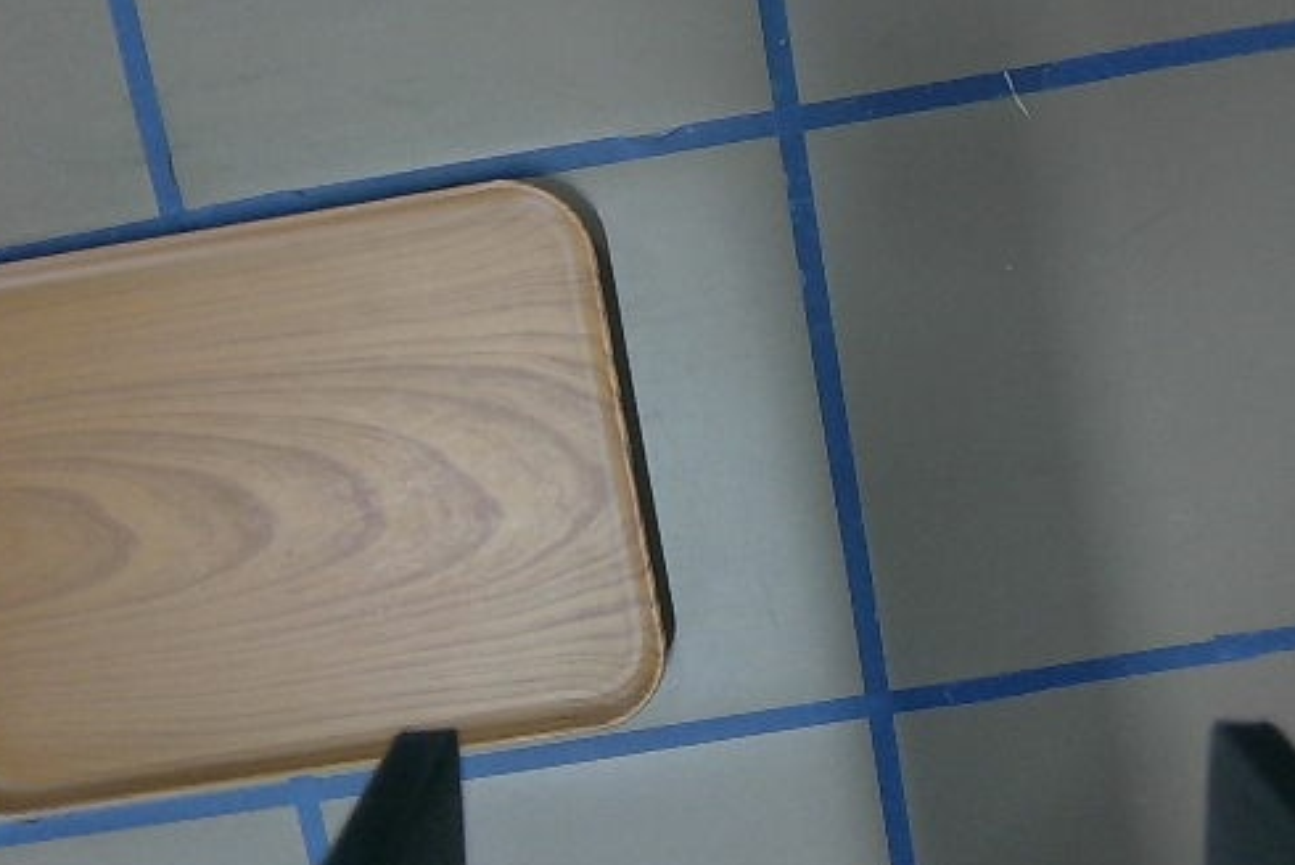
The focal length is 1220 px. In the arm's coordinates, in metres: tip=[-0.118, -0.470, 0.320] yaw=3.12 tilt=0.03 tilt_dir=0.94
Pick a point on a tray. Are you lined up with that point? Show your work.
Tray: pixel (244, 498)
Going straight down, the gripper lands at: (778, 353)
Offset right in the picture ≈ -0.214 m
Offset up in the picture ≈ -0.057 m
Picture right, in the arm's axes = (cos(yaw), sin(yaw)) = (cos(3.12), sin(3.12)) = (-1.000, 0.022)
Picture up, in the arm's axes = (-sin(yaw), cos(yaw)) = (-0.022, -1.000)
Move = offset right × picture right + offset up × picture up = -0.214 × (-1.000, 0.022) + (-0.057) × (-0.022, -1.000) = (0.215, 0.052) m
Target = tip + move = (-0.118, -0.470) + (0.215, 0.052) = (0.097, -0.418) m
Distance to move = √(0.215² + 0.052²) = 0.221 m
Lined up (within 0.02 m)? 0.221 ≥ 0.02, so no
